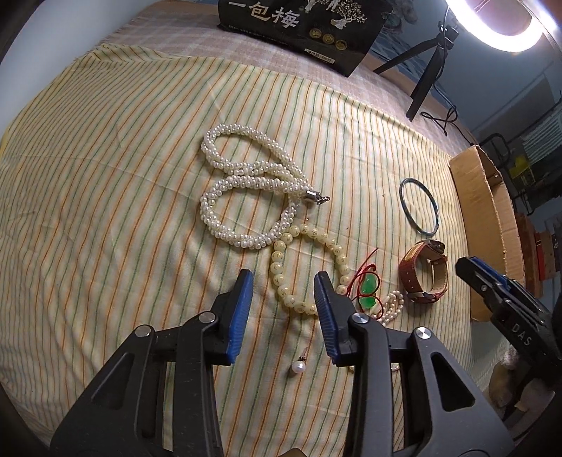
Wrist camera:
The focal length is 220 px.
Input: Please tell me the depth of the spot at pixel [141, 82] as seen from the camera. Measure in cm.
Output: That's 14.8 centimetres.
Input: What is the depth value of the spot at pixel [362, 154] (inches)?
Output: Roughly 7.9 inches from the viewpoint.
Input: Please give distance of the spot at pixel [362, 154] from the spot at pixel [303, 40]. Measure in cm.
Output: Straight line: 19.7 centimetres.
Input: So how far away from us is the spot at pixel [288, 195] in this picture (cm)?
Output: Depth: 15.5 centimetres.
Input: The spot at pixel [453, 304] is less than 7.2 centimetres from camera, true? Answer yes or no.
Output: no
